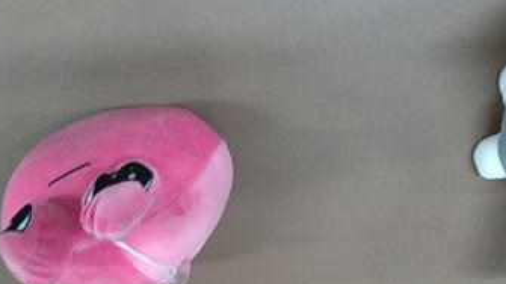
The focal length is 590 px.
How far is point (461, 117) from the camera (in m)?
0.54
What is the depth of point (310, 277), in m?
0.58
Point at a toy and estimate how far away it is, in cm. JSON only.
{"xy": [112, 206], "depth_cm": 35.5}
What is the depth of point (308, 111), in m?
0.53
